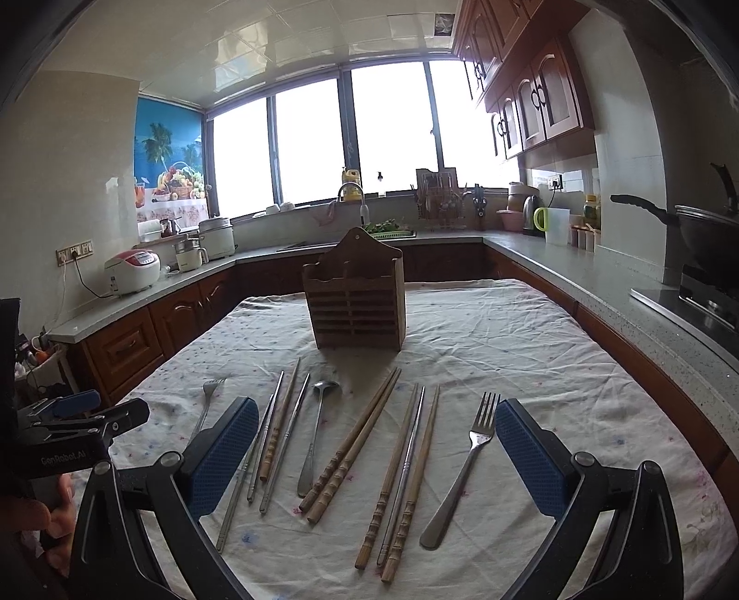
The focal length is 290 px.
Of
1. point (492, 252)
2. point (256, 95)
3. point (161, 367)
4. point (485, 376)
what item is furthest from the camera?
point (256, 95)

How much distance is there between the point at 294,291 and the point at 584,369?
4.941 ft

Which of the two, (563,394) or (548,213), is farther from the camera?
(548,213)

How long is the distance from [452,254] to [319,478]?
133.2 centimetres

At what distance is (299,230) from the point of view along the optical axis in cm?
200.9

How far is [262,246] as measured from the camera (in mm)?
2100

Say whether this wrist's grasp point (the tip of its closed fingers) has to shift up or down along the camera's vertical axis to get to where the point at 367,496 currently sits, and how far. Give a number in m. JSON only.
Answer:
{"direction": "down", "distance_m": 0.111}

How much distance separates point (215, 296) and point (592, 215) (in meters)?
1.95

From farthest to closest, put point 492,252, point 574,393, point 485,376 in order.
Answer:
point 492,252, point 485,376, point 574,393

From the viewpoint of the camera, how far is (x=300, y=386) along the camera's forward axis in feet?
1.20

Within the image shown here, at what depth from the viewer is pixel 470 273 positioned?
1.41 m

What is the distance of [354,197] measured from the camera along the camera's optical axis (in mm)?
1852

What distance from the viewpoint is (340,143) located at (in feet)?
6.32

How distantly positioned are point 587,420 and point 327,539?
0.27m

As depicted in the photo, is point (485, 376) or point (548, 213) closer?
point (485, 376)

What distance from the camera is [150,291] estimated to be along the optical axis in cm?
100.9

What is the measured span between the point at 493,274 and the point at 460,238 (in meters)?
0.28

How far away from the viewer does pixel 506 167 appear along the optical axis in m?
1.79

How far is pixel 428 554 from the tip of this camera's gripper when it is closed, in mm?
133

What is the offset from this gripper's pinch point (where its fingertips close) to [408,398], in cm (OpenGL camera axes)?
(3.8, -5.8, -19.2)

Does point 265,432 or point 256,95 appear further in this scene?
point 256,95

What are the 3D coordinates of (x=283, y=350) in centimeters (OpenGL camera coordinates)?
(-15.6, -5.8, -46.6)

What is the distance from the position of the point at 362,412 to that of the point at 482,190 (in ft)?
5.48

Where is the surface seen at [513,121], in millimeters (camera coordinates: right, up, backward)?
(776, 1099, -1183)

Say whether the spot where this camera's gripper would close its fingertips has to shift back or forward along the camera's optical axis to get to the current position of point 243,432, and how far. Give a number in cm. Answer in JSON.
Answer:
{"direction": "back", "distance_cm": 3.8}

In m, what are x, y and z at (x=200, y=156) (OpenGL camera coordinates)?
(-1.583, 1.452, -1.916)

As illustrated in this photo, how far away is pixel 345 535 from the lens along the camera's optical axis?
164mm
